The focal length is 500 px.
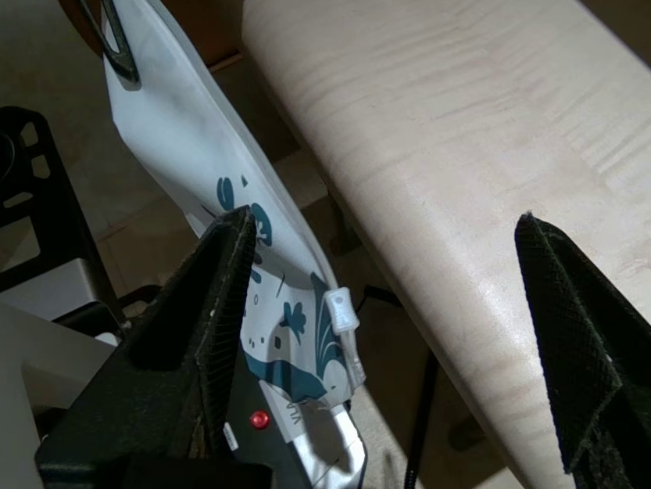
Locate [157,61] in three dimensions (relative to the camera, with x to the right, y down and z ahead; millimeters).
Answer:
(-66, -72, 197)

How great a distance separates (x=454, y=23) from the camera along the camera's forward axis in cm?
34.8

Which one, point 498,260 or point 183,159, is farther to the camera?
point 498,260

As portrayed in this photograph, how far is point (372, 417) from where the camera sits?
0.99 metres

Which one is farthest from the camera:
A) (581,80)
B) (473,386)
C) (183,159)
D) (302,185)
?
(302,185)

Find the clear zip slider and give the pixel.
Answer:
(340, 311)

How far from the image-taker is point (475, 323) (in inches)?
10.99

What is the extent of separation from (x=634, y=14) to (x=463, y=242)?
21.2cm

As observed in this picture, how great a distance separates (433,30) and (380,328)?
2.545ft

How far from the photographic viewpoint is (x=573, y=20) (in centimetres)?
33.9

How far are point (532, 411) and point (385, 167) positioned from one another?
164mm

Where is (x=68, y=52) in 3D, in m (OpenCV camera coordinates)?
(-0.740, -0.551, 1.457)

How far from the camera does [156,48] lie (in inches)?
7.65

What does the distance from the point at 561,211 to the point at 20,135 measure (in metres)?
0.58

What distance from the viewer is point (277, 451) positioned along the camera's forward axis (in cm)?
74.4

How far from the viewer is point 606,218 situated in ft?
0.94

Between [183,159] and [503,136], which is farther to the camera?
[503,136]

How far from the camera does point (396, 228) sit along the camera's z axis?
0.31m
